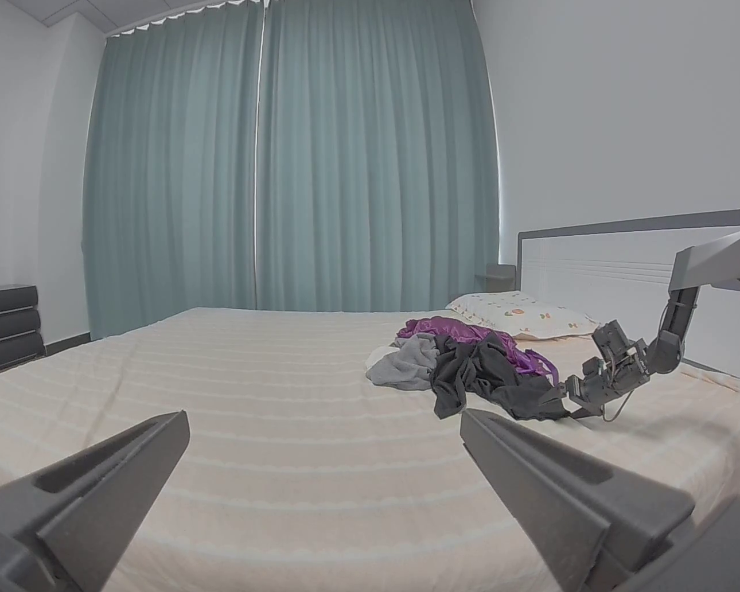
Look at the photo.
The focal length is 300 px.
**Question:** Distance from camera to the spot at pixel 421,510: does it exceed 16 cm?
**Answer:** yep

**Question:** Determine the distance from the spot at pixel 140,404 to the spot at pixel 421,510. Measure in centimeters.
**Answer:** ~58.9 cm

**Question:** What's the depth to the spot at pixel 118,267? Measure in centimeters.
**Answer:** I'd say 182.4 cm.

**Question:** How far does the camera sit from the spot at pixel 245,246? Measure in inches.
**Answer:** Close to 74.1 in.

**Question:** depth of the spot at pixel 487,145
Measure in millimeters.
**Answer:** The camera is 1914 mm from the spot at pixel 487,145.

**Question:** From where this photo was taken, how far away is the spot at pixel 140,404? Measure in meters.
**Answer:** I'd estimate 0.512 m.

